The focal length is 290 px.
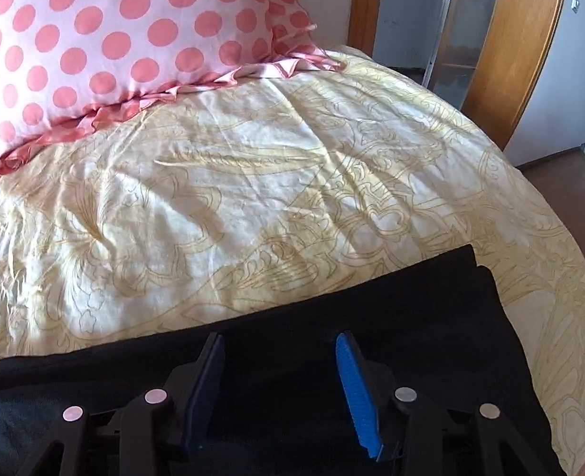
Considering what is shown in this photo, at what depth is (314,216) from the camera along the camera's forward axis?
0.167 meters

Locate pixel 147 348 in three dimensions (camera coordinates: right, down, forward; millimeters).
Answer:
(-61, 45, 105)

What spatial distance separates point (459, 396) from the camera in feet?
0.333

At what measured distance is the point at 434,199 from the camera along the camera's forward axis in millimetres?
182

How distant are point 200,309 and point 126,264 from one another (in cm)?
5.3

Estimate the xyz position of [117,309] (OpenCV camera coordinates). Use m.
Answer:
(-0.087, 0.034, 0.124)

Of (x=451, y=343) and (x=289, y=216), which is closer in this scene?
(x=451, y=343)

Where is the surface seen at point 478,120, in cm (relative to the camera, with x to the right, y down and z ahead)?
(96.2, -63.1, 121.0)

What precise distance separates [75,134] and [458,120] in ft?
1.299

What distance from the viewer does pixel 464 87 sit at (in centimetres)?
119.1

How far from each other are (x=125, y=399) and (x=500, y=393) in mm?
170

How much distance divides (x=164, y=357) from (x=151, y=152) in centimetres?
16.1

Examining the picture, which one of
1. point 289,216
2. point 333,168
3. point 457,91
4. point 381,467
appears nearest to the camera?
point 381,467

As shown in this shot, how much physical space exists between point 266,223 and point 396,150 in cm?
12.3

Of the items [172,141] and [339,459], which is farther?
[172,141]

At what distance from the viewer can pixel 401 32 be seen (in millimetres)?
1951

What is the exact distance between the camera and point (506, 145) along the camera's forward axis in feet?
3.829

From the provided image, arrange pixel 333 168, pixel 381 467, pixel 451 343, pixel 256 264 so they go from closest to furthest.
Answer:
pixel 381 467 → pixel 451 343 → pixel 256 264 → pixel 333 168

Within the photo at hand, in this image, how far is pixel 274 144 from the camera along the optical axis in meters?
0.206

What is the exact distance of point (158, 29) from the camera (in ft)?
0.662

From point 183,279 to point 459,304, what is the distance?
0.457 feet

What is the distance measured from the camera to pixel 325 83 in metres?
0.273
